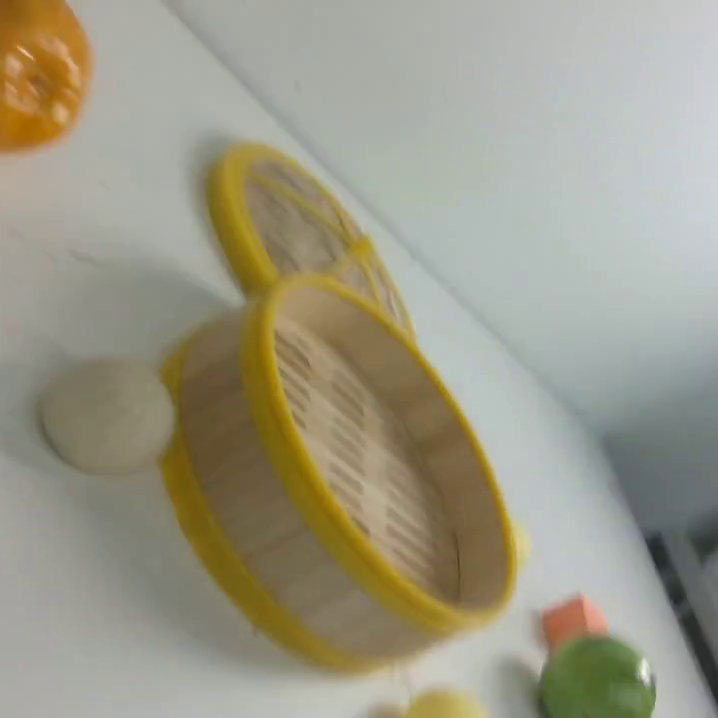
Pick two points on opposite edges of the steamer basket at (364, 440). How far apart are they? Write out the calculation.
Physical size ≈ 18.7 cm
Opposite edges: (230, 315), (426, 647)
Size in the image = √((426 - 230)² + (647 - 315)²) = 386 px
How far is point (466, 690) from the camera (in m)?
0.530
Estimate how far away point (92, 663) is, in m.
0.309
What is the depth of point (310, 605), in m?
0.399
